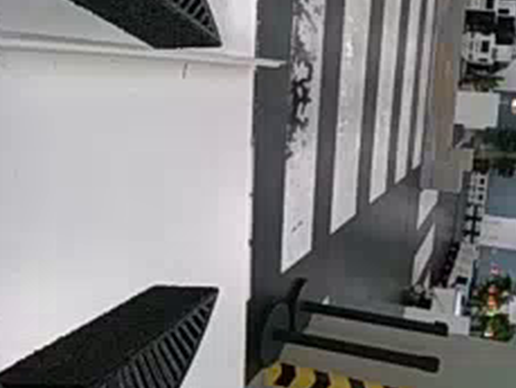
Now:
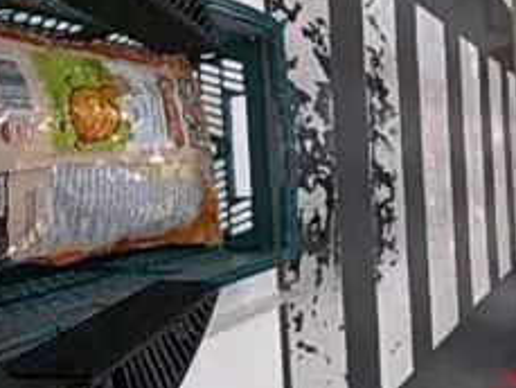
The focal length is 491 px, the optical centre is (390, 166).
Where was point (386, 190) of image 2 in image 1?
[304, 69]
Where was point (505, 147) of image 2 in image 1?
[417, 57]
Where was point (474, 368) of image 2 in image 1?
[363, 259]
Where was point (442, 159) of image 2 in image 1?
[360, 52]
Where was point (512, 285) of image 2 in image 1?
[405, 191]
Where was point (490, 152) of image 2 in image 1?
[403, 58]
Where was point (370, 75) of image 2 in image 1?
out of view
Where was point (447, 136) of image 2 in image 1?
[366, 31]
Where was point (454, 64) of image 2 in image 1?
out of view
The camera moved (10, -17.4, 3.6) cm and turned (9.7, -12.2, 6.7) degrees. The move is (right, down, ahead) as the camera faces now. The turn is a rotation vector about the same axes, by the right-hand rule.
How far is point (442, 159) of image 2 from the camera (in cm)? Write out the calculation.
Match in image 1: (360, 52)
Lens distortion: small
With the camera's turn undone = (360, 52) rotated by (-9.7, 12.2, -6.7) degrees = (456, 135)
Parallax in y = 135 − 159 = -24 px
Pixels from centre = 135 − 166 = -31 px
Depth = (focal length × move down − pixels from centre × move ahead) / parallax = (491 × (-17.4) − (-31) × 3.6) / (-24) = (-8543.4 − (-111.6)) / (-24) = -8431.8 / (-24) = 351.3 cm
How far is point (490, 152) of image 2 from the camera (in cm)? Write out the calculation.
Match in image 1: (403, 58)
Lens distortion: small
With the camera's turn undone = (403, 58) rotated by (-9.7, 12.2, -6.7) degrees = (500, 134)
Parallax in y = 134 − 152 = -18 px
Pixels from centre = 134 − 166 = -32 px
Depth = (focal length × move down − pixels from centre × move ahead) / parallax = (491 × (-17.4) − (-32) × 3.6) / (-18) = (-8543.4 − (-115.2)) / (-18) = -8428.2 / (-18) = 468.2 cm
